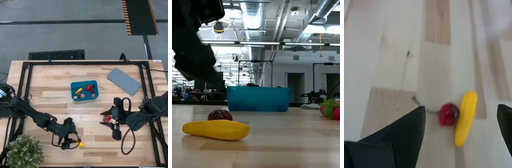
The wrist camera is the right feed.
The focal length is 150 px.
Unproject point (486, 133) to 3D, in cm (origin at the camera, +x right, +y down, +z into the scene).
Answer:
(6.8, 5.7, 16.8)

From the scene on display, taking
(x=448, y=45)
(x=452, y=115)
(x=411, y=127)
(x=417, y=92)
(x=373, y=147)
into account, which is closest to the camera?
(x=373, y=147)

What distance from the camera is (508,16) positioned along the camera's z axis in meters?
0.277

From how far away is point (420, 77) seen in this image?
181mm

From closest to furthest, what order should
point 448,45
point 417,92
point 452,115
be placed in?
point 452,115 → point 417,92 → point 448,45

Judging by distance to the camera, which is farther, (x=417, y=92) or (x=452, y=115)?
(x=417, y=92)

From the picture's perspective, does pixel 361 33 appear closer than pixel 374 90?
No

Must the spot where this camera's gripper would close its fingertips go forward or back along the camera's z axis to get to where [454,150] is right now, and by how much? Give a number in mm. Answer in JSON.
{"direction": "forward", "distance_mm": 46}

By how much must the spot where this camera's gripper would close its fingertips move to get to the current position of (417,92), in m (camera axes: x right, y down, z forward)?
(-0.035, -0.011, 0.065)

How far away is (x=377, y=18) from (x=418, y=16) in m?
0.056

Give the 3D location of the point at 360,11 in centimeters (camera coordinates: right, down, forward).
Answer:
(-8.4, -9.1, 20.2)

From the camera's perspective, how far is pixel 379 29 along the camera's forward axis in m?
0.197

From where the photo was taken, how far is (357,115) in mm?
150

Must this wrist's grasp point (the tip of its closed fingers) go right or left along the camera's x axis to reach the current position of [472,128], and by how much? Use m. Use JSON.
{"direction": "right", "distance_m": 0.027}

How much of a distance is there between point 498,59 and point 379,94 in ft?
0.573

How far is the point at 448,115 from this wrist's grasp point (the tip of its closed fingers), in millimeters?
45

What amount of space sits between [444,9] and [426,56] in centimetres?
10.0

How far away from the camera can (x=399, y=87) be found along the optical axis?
0.170 m

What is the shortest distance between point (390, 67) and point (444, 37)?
0.089 meters

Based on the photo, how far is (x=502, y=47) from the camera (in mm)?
236

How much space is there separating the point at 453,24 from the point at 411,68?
0.104 meters

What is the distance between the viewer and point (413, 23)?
214 mm

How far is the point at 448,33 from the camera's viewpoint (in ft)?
0.722

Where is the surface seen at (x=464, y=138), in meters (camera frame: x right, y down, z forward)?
(0.037, 0.056, 0.151)

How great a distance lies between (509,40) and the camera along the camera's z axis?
24.7 cm

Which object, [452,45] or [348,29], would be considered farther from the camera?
[452,45]

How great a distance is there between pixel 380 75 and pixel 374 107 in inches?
1.40
